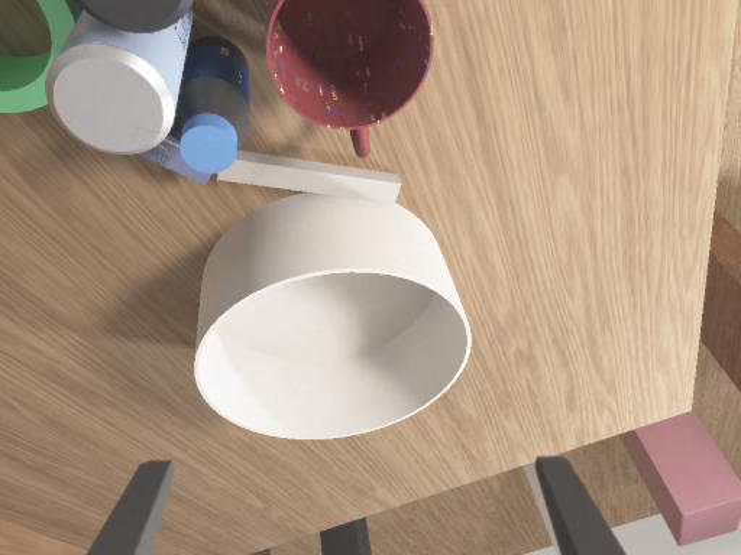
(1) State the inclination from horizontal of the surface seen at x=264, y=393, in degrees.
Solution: 90°.
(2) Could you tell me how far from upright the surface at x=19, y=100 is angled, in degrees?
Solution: 90°.
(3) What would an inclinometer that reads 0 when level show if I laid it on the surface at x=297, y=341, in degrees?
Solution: 0°.
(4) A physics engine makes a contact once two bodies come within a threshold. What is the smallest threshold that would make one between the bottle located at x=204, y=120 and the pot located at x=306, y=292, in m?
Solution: 0.093 m.
